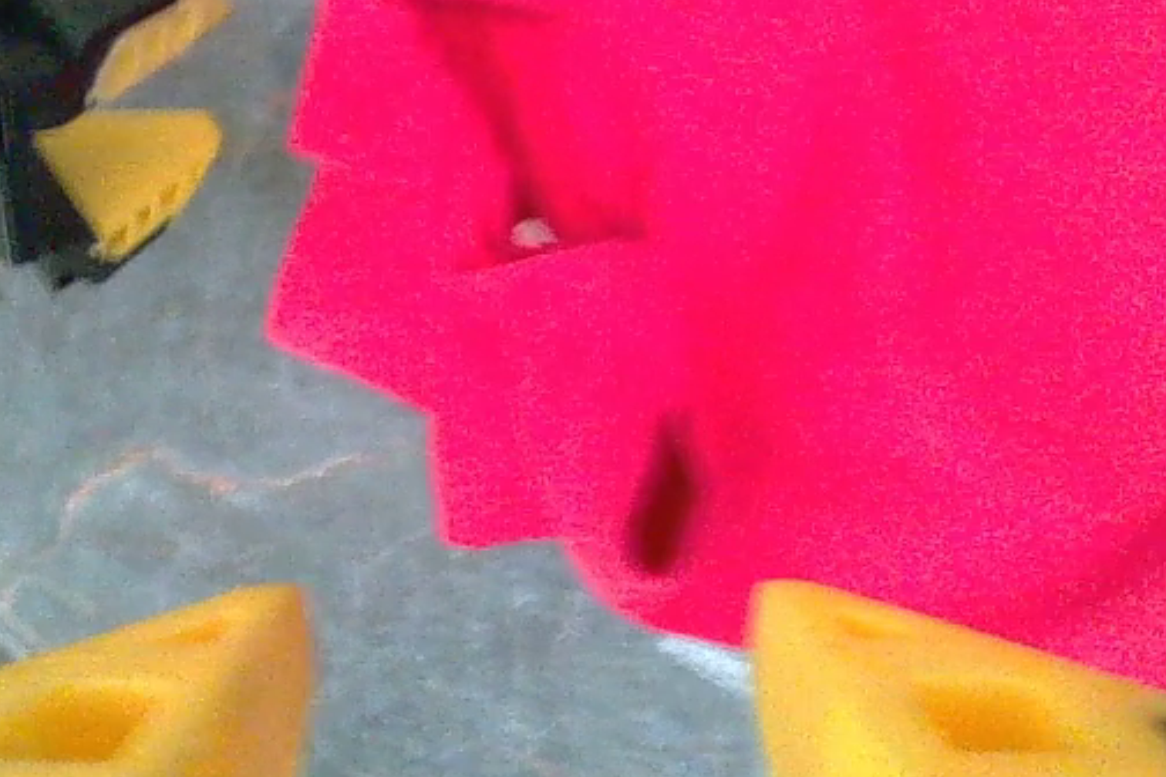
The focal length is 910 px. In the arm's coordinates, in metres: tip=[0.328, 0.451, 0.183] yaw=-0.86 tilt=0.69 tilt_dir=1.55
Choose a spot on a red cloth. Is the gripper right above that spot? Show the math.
Red cloth: at (866, 105)
Going straight down, the gripper lands at: (839, 425)
Gap right in the image ≈ 0.006 m
Gap up in the image ≈ 0.075 m
Image right, in the arm's axes = (cos(yaw), sin(yaw)) = (cos(-0.86), sin(-0.86)) = (0.652, -0.758)
Image up, in the arm's axes = (-sin(yaw), cos(yaw)) = (0.758, 0.652)
Move = gap right × image right + gap up × image up = 0.006 × (0.652, -0.758) + 0.075 × (0.758, 0.652) = (0.061, 0.044) m
Goal = tip + move = (0.328, 0.451) + (0.061, 0.044) = (0.389, 0.495) m
Length of the move = √(0.061² + 0.044²) = 0.075 m
Lined up (within 0.02 m)? 0.075 ≥ 0.02, so no
